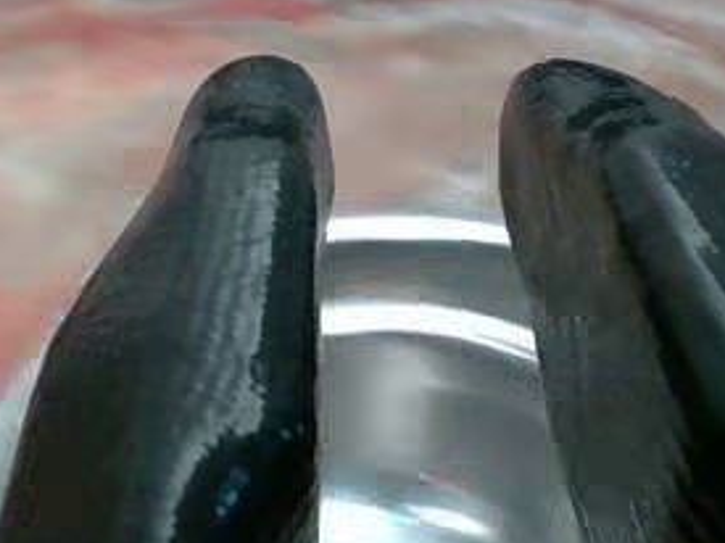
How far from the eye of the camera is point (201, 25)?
0.470 meters

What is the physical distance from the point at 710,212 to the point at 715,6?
479mm

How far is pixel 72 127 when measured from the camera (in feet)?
1.254

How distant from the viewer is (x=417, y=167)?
369 mm

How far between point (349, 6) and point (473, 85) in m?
0.098

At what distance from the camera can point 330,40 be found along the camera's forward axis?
0.459m

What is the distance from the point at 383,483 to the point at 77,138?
210 mm

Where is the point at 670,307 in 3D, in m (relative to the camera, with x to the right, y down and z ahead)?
(0.018, 0.002, 0.066)

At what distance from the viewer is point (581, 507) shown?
8.7cm

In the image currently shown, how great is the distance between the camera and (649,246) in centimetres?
6.9

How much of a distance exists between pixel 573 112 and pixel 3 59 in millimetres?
393

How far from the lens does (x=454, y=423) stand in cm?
22.3

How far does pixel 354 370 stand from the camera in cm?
22.3

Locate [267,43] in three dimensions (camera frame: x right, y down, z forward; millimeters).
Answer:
(-41, -98, 453)

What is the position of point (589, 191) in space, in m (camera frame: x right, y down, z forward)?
(0.016, -0.006, 0.078)

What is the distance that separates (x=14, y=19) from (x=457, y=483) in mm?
344

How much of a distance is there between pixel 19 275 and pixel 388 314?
129 mm

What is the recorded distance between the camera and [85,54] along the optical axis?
43.8cm
